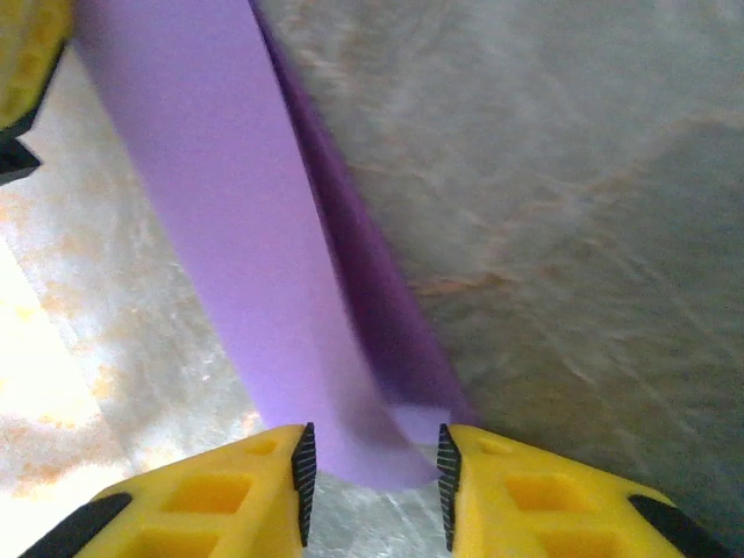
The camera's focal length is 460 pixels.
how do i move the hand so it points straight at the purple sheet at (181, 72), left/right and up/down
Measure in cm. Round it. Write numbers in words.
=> five centimetres left; seven centimetres up
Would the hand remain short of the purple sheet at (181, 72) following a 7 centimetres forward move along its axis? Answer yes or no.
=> no
